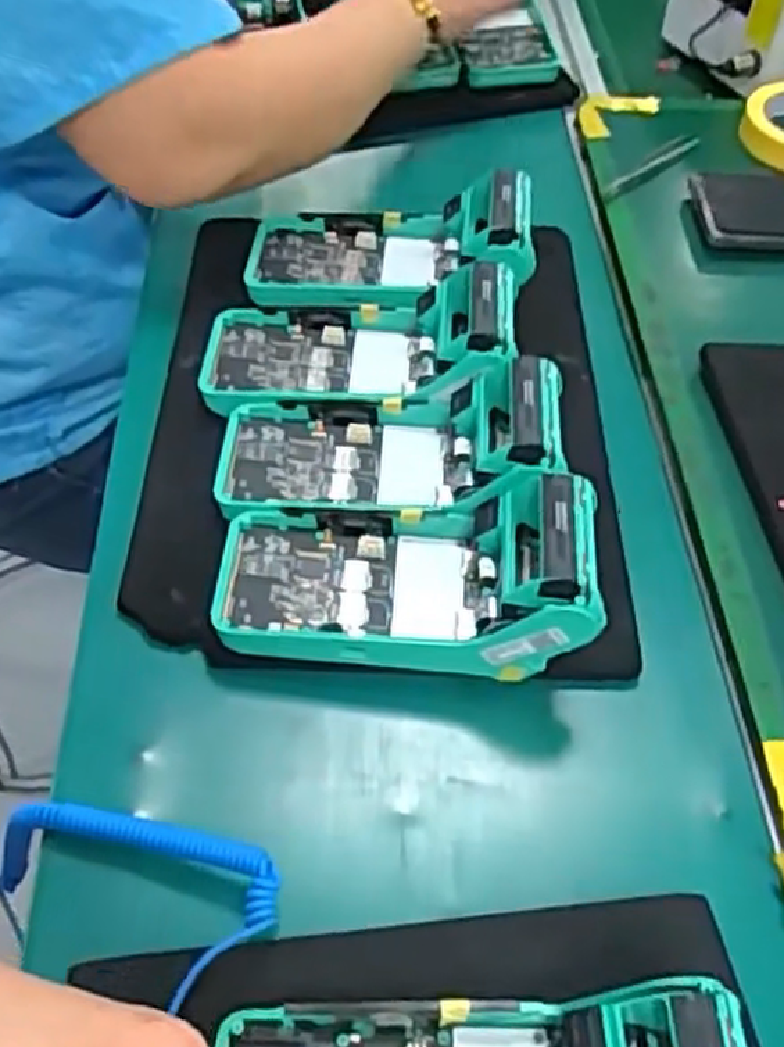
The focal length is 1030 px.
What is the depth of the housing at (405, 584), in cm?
47.3
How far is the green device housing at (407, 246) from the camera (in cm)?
61.6
